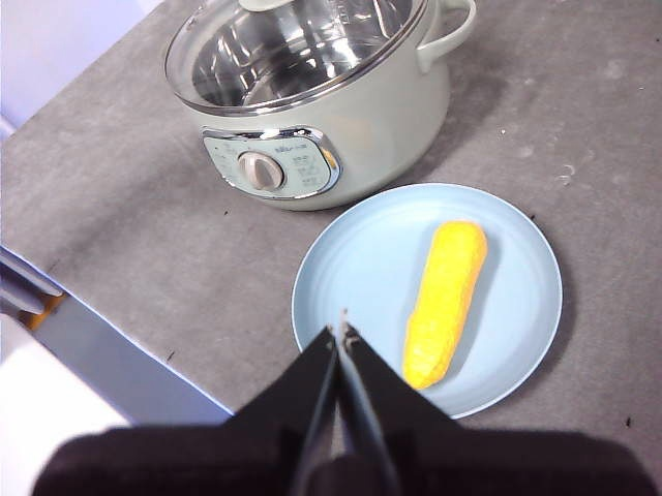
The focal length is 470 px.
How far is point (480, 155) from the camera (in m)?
0.439
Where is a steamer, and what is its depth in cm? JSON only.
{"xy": [353, 114], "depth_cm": 35.5}
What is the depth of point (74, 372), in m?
0.433
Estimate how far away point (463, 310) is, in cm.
33.0
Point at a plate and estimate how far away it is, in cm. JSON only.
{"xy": [331, 257], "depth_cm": 40.5}
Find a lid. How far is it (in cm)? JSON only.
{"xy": [300, 51], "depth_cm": 50.2}
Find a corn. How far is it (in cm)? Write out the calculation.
Pixel: (444, 299)
Endpoints: (417, 297), (467, 312)
Span in pixels = √((467 - 417)² + (312 - 297)²) = 52 px
Real span ≈ 3.6 cm
Distance from the camera = focal length × real span / span in pixels = 470 × 3.6 / 52 = 32.5 cm
